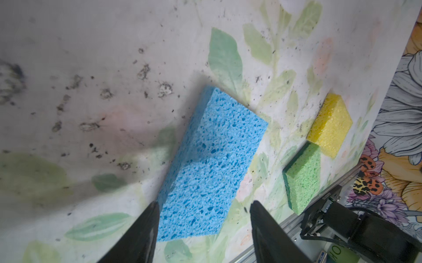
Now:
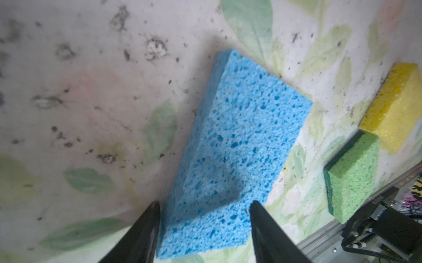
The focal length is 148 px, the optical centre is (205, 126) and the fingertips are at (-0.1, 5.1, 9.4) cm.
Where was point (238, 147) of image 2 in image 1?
[216, 153]
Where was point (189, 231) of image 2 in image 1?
[175, 218]
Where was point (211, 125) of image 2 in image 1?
[198, 136]
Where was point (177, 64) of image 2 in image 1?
[178, 99]
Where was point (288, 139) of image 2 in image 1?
[251, 148]
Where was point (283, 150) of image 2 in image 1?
[248, 157]
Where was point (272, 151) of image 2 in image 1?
[239, 157]
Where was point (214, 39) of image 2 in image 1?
[203, 82]
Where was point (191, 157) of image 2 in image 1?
[182, 159]
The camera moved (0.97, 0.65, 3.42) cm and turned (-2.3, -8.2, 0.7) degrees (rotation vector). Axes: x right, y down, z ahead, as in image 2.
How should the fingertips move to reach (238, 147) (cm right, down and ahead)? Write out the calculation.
Same point in image 1: (216, 153)
Lens distortion: small
With the camera's turn undone = (216, 153) rotated by (2.3, 8.2, -0.7) degrees = (238, 147)
Shift in x = 238 - 238 = 0 px, too small to triangulate
Depth by eye ~ 8.7 cm
Right of the camera = (x - centre x) * depth / focal length = (238 - 205) * 8.7 / 148 = 1.9 cm
Down from the camera = (y - centre y) * depth / focal length = (147 - 126) * 8.7 / 148 = 1.2 cm
Offset = (right, down, depth) - fingertips = (1.9, 1.2, 8.7) - (-0.1, 5.1, 9.4) = (2.0, -3.9, -0.7) cm
Would closing now pinch that exact spot? no
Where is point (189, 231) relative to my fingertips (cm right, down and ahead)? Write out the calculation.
Same point in image 1: (175, 218)
Lens distortion: small
With the camera's turn undone = (175, 218) rotated by (2.3, 8.2, -0.7) degrees = (198, 209)
Shift in y = 209 - 231 = -22 px
Pixels from centre = 209 - 126 = 83 px
Depth = (focal length * move down - pixels from centre * move ahead) / shift = (148 * 0.65 - 83 * 3.42) / (-22) = (96.2 - 283.86) / (-22) = -187.66 / (-22) = 8.5 cm
Right of the camera ~ -1.0 cm
Down from the camera ~ 5.7 cm
Offset = (right, down, depth) - fingertips = (-1.0, 5.7, 8.5) - (-0.1, 5.1, 9.4) = (-0.9, 0.6, -0.9) cm
Would closing now pinch that exact spot? yes
